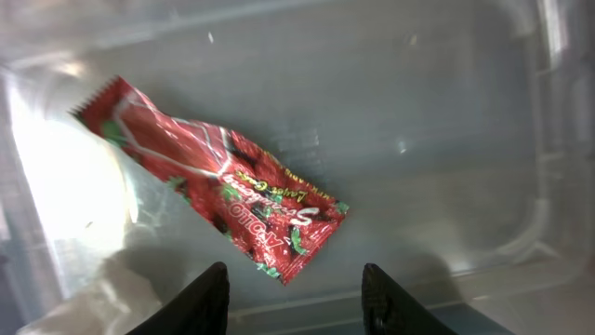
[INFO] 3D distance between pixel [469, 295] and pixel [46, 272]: 24.7 cm.
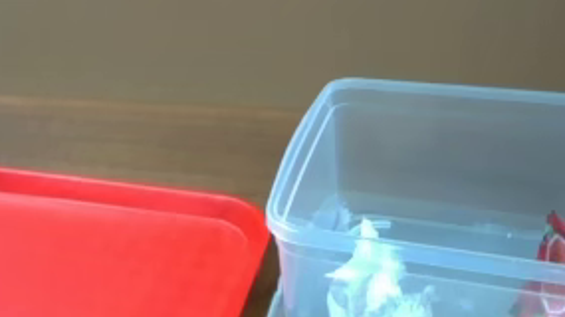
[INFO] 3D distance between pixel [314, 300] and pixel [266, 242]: 12.6 cm.
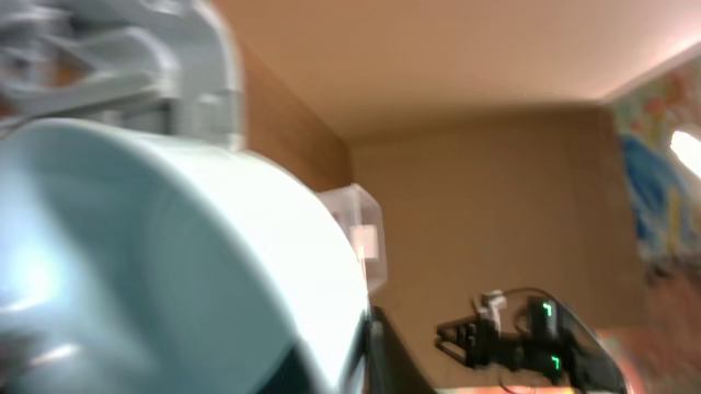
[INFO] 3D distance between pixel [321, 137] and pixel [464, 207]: 49.8 cm.
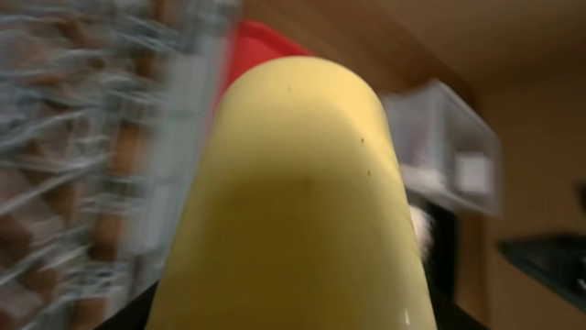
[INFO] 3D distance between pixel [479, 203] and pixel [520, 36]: 37.2 cm.
